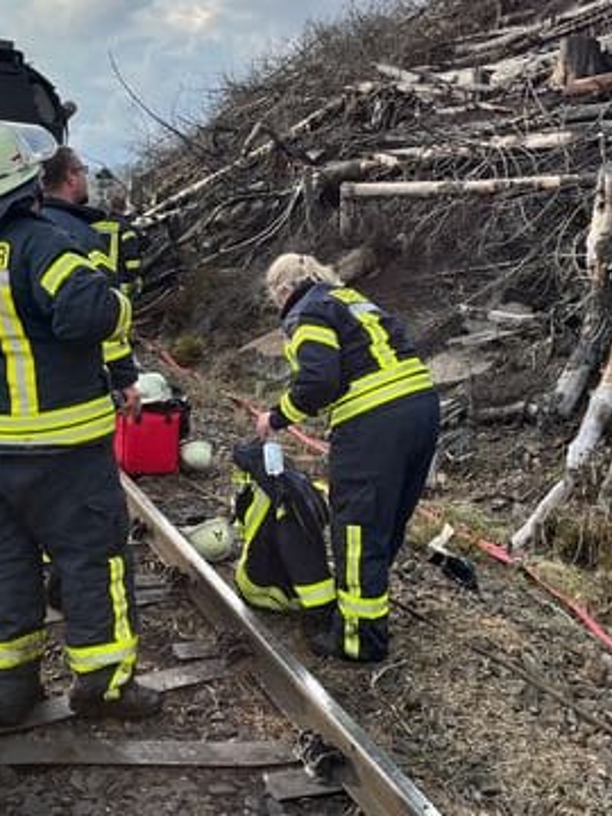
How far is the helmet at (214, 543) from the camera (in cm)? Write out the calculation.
Endpoints: (193, 547), (236, 530)
Real size ≈ 25.8 cm
Size in pixels = sqrt((236 - 193)^2 + (547 - 530)^2) = 46 px
Focal length ≈ 1070 px
Distance = focal length * real size / size in pixels = 1070 * 25.8 / 46 = 600.1 cm
